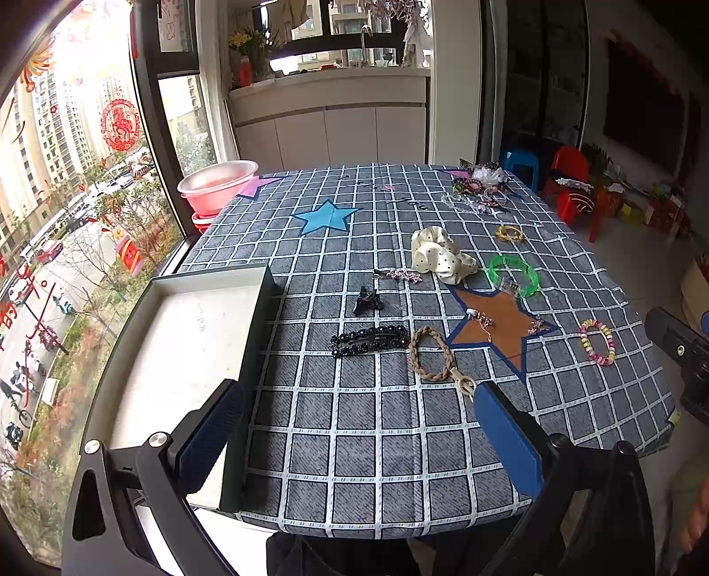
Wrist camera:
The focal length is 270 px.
> Of the spot at x=492, y=133 and the spot at x=378, y=460, which has the smaller depth?
the spot at x=378, y=460
> How far is the spot at x=492, y=133 from the spot at x=204, y=150?
1710 millimeters
> Where along the depth axis is the spot at x=492, y=268, counting from the camera?
348 millimeters
